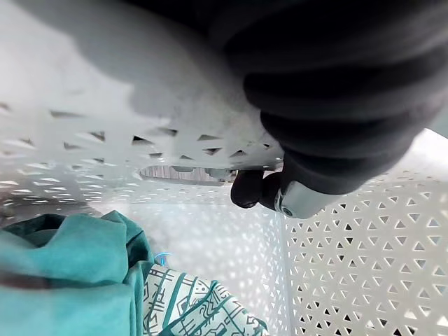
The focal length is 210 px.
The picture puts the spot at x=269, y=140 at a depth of 78 millimeters.
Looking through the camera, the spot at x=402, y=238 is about 177 millimeters away.
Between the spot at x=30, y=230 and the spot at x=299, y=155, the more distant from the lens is the spot at x=30, y=230.
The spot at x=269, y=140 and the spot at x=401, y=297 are 196 millimeters apart.
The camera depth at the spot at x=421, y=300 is 164 millimeters.
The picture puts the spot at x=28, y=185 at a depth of 106 millimeters.
